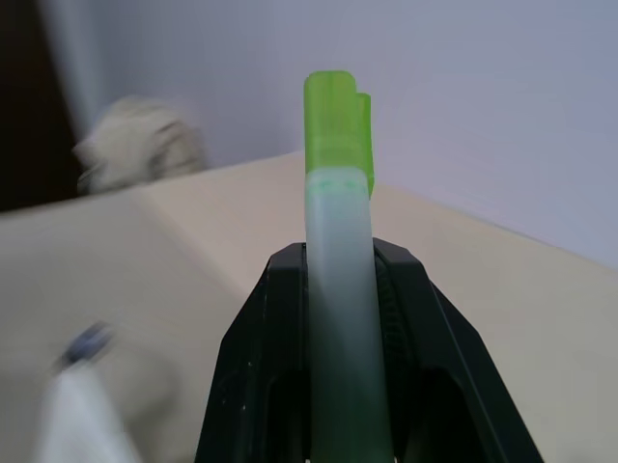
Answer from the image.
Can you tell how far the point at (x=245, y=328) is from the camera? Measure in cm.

Estimated at 6.5 cm.

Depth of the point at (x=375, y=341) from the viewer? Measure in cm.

Estimated at 6.9 cm.

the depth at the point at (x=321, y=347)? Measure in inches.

It's 2.7 in away.

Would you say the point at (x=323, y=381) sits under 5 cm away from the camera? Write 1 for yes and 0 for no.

0

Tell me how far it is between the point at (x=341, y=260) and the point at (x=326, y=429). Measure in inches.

It's about 1.2 in.

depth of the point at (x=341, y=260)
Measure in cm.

It's about 7.7 cm away.

